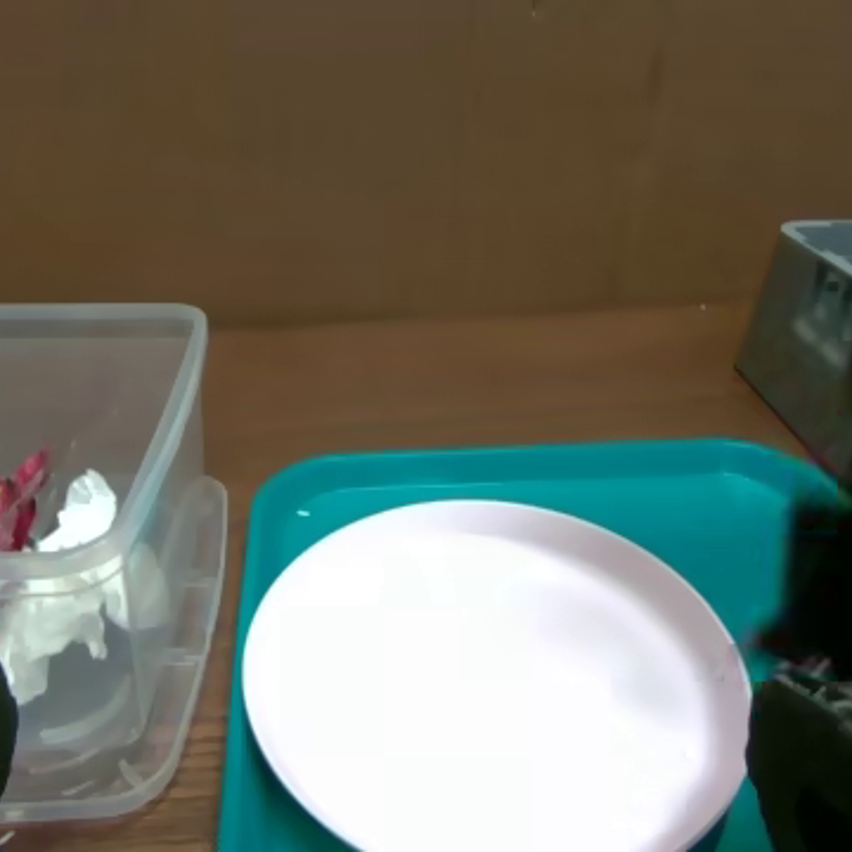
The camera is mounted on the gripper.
lateral correction for the plate at (495, 689): Right by 1.7 in
fingertip plane to the plate at (495, 689): 5.9 in
